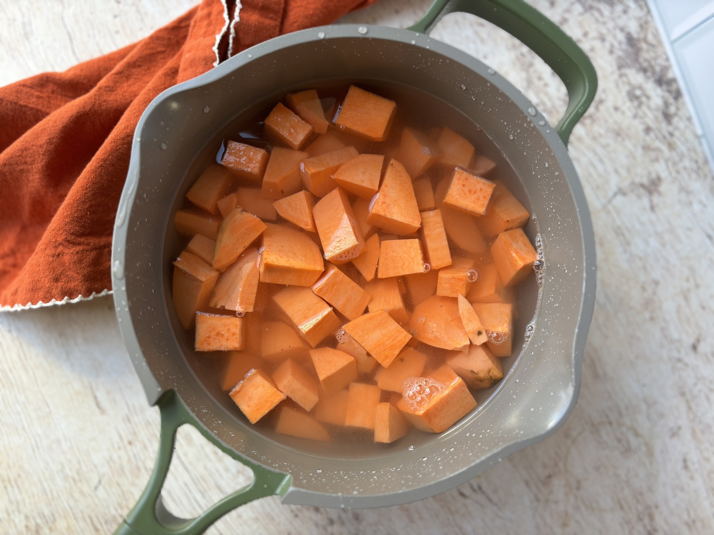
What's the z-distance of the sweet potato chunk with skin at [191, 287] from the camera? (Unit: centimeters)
30.7 cm
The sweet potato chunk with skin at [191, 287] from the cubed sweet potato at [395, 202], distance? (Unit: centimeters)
10.7 cm
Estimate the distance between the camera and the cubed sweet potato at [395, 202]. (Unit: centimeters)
30.7 cm
